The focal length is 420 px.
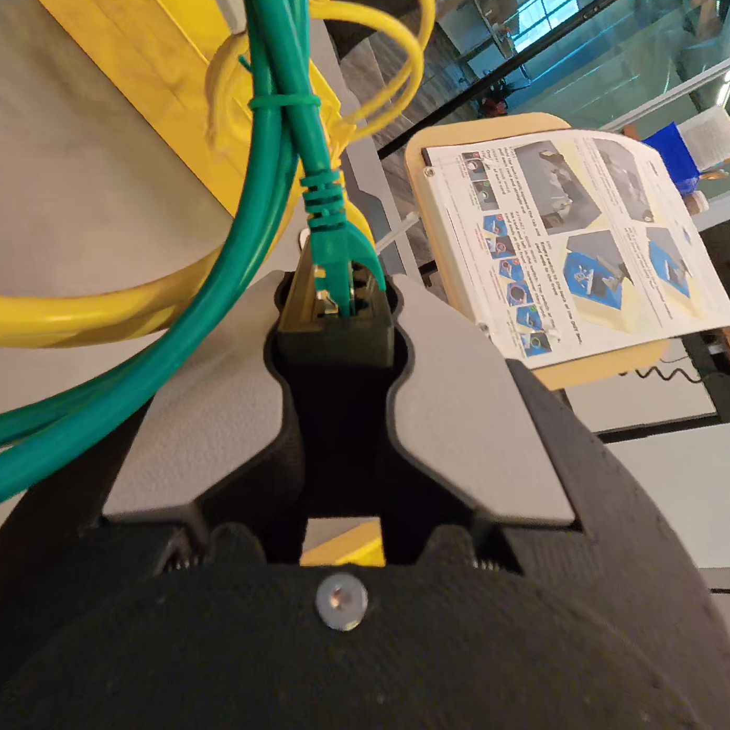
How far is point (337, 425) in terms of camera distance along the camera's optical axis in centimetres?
9.5

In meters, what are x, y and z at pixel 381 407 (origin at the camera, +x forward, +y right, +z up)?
(0.093, 0.003, -0.008)

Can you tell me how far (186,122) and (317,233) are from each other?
36.7 cm

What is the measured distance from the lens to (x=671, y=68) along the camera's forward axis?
160.24 inches

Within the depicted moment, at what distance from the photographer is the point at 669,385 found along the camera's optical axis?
12.881 ft

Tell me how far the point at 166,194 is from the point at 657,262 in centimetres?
56.3

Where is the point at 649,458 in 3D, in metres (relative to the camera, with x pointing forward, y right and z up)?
(4.225, 2.596, -0.814)

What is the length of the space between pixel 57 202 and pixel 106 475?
330 mm

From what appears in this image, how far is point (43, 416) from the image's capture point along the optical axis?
0.072 metres

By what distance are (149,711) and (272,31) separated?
9.4 centimetres

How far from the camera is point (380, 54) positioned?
342.2 cm

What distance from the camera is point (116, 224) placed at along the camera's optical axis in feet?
1.079

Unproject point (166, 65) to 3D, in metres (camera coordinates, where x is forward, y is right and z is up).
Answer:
(0.314, -0.167, 0.252)

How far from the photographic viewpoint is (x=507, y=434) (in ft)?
0.259

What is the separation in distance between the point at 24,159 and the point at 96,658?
1.224 feet

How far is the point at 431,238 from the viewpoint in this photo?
1.551ft

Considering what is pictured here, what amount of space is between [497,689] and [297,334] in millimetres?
60

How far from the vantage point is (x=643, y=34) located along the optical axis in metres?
4.148
